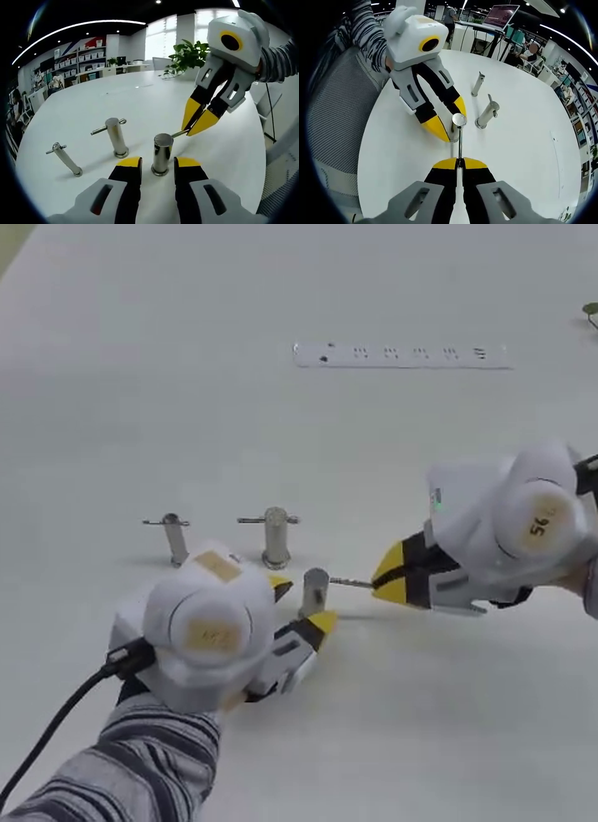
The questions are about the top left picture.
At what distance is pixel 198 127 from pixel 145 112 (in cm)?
17.4

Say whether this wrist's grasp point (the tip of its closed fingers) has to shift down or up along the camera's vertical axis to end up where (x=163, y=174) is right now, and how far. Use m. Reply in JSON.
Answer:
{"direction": "down", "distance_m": 0.027}

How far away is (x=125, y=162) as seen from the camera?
0.279 ft

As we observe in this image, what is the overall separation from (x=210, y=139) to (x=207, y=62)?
0.153 m

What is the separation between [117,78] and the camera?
742mm

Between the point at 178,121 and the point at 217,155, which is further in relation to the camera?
the point at 178,121

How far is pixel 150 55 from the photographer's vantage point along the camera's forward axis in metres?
3.542

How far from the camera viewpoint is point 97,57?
341.9 cm

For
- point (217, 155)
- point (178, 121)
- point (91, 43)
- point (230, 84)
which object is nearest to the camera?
point (230, 84)

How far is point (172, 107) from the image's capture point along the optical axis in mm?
305

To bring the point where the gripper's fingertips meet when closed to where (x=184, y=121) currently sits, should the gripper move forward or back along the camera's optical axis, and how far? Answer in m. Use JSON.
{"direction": "forward", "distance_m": 0.021}

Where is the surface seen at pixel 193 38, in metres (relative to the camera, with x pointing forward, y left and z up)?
(1.926, -1.012, 2.047)

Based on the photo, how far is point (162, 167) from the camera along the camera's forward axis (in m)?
0.114

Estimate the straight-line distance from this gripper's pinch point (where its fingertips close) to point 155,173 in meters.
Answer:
0.025

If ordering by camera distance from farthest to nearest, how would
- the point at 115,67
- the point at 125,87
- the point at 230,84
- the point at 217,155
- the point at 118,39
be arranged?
the point at 118,39, the point at 115,67, the point at 125,87, the point at 217,155, the point at 230,84

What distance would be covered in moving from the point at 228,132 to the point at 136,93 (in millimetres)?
358

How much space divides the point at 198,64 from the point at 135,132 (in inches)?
27.83

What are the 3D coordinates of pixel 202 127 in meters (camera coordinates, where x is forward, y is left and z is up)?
(0.119, -0.061, -0.017)

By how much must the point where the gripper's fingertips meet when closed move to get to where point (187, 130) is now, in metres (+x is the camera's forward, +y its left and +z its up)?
(0.020, -0.042, 0.036)

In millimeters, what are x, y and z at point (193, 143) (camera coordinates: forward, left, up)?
(178, -73, -56)

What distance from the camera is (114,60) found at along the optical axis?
2.623 meters

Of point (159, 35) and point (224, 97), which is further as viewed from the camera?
point (159, 35)

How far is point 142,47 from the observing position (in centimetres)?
372.2

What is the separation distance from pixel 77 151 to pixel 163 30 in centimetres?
399.8

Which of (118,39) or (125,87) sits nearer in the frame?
(125,87)

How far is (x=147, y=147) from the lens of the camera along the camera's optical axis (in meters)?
0.169

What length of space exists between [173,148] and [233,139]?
156mm
